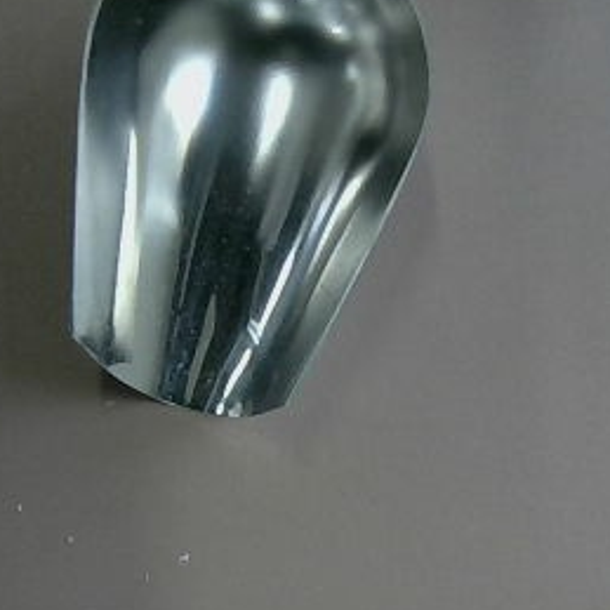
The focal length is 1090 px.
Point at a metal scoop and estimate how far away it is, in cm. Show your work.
Pixel: (250, 154)
Edges: (79, 132), (413, 150)
Apparent span = sqrt((413 - 79)^2 + (150 - 132)^2) = 334 px
Real span: about 9.4 cm
Distance = focal length * real span / apparent span = 1090 * 9.4 / 334 = 30.7 cm
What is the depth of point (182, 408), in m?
0.344
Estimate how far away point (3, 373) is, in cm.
34.1
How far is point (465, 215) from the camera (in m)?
0.348
